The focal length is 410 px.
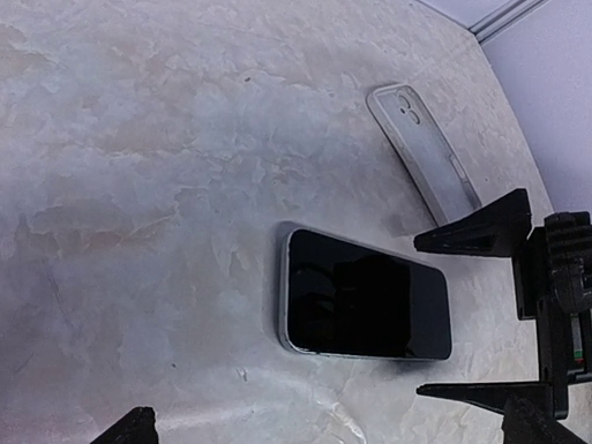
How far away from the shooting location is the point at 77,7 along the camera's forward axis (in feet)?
0.68

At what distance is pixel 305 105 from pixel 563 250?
0.674 feet

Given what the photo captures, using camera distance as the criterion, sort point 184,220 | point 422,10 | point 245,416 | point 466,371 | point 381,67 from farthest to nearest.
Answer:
point 422,10 > point 381,67 > point 466,371 > point 184,220 > point 245,416

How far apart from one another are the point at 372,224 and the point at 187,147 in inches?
5.42

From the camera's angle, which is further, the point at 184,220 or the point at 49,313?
the point at 184,220

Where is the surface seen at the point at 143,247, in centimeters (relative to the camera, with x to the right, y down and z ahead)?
(-7.4, 1.2, 18.8)

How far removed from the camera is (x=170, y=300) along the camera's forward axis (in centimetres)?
18.7

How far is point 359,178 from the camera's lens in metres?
0.29

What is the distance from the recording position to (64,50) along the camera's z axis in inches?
7.70

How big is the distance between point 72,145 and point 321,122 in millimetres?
175

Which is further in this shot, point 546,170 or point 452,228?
point 546,170

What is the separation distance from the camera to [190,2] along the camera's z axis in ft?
0.86

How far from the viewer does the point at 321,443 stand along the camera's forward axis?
0.657ft

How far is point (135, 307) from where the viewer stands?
176mm

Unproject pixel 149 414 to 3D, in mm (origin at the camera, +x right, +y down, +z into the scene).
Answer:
(-39, 50, 94)

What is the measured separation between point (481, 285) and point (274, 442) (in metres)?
0.24

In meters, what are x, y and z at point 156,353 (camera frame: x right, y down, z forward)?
(-0.065, 0.060, 0.174)

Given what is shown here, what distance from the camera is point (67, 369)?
5.83 inches

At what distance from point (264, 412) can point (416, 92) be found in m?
0.33

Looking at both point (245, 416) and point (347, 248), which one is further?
point (347, 248)

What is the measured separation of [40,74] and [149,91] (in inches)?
2.58

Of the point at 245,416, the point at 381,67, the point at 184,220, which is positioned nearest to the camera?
the point at 245,416

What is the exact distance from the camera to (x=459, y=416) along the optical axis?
0.27 metres
